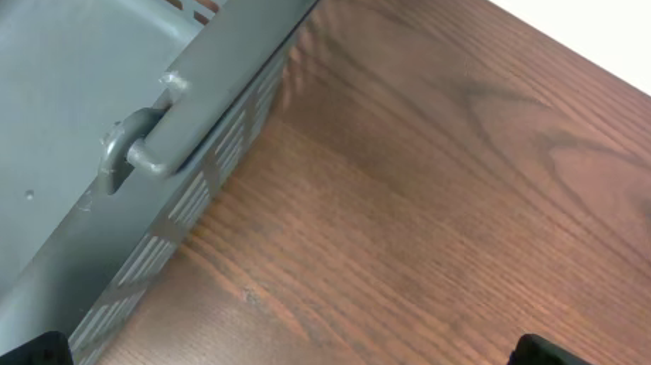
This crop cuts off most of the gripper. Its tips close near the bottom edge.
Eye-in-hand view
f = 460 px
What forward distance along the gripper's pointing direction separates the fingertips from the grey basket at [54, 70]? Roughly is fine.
about 32 centimeters
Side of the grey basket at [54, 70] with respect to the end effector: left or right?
left
